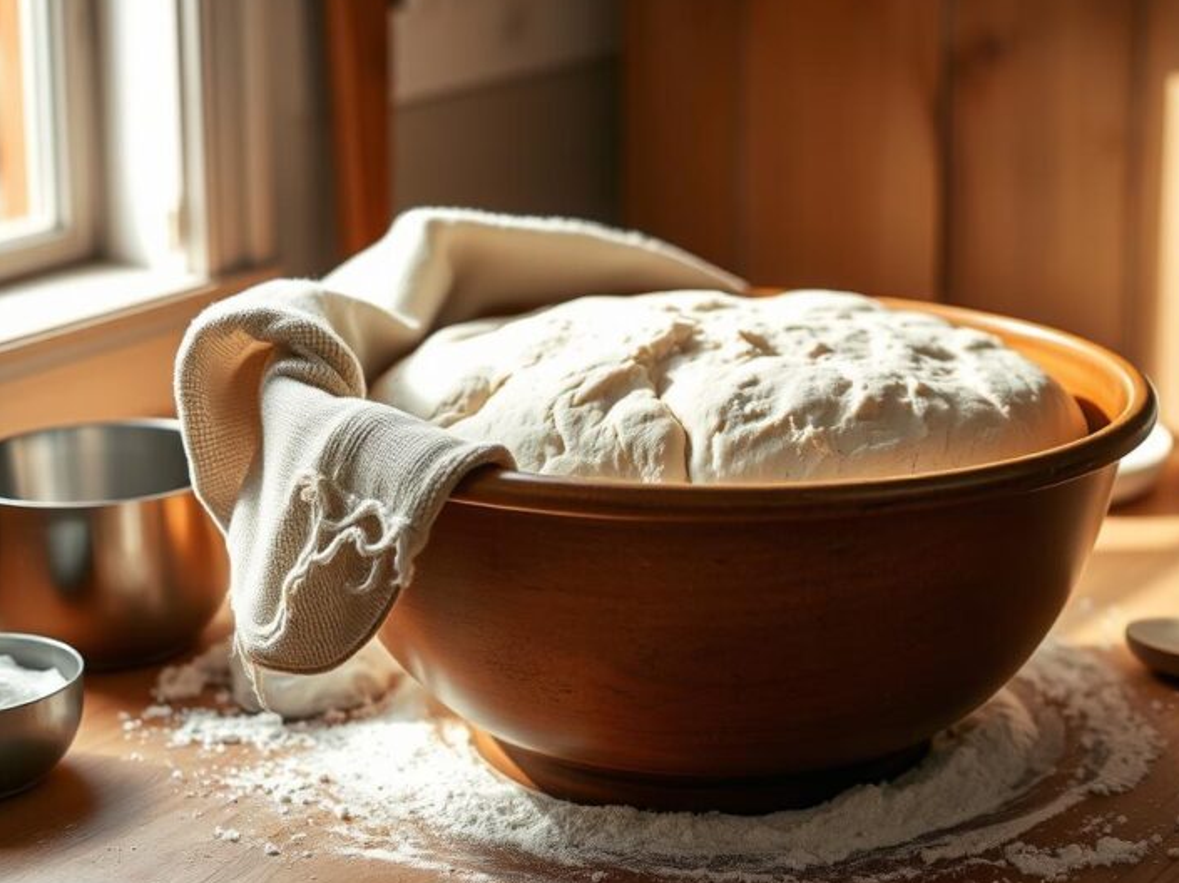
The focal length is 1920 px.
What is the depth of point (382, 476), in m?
0.95
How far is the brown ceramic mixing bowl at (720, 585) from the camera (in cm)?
87.5
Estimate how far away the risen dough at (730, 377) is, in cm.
94.9
